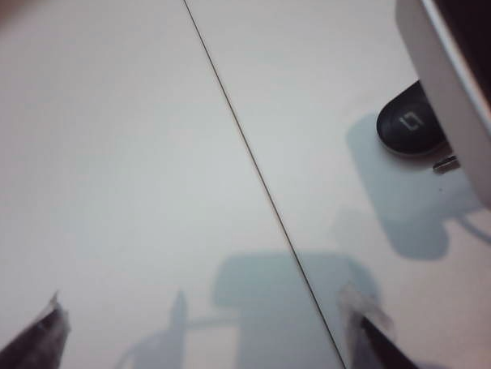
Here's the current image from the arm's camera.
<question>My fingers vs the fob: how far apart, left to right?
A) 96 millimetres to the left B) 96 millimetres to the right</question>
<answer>B</answer>
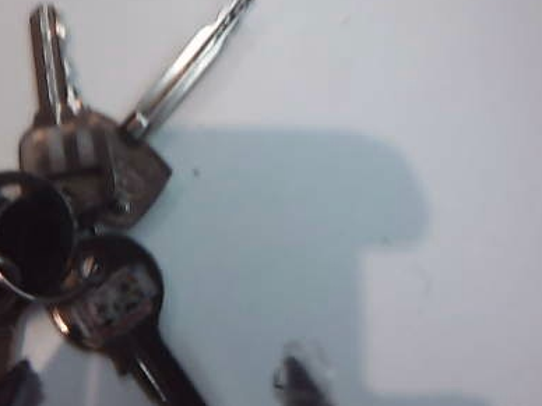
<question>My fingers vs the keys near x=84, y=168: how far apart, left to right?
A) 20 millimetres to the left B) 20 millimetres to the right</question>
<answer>A</answer>
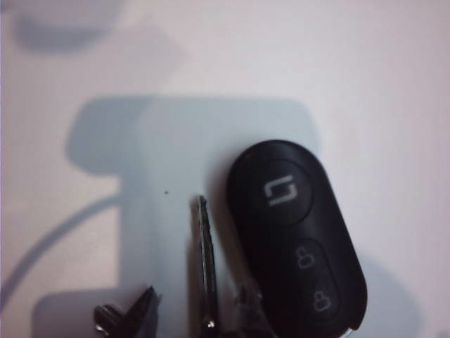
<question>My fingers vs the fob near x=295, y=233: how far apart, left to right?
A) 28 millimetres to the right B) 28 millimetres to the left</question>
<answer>A</answer>
